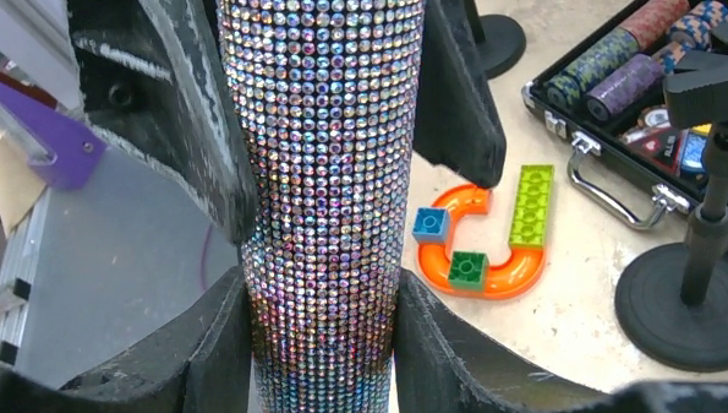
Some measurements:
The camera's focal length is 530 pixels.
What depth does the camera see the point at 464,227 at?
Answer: About 22.7 inches from the camera.
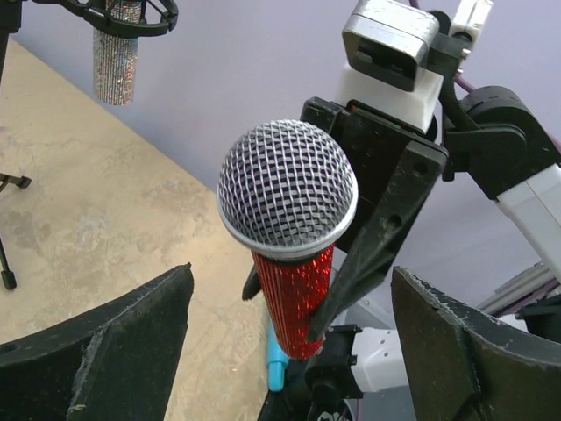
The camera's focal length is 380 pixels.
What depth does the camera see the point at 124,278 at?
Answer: About 20.9 inches from the camera.
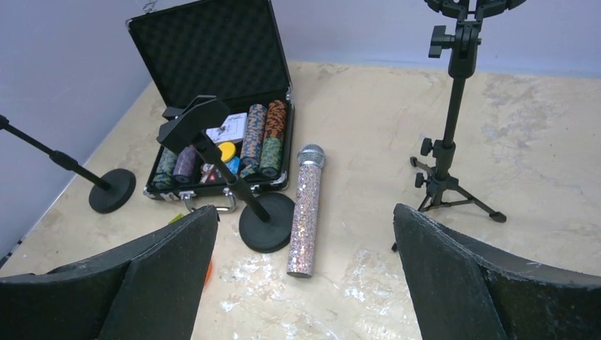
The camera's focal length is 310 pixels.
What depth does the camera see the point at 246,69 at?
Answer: About 25.1 inches from the camera.
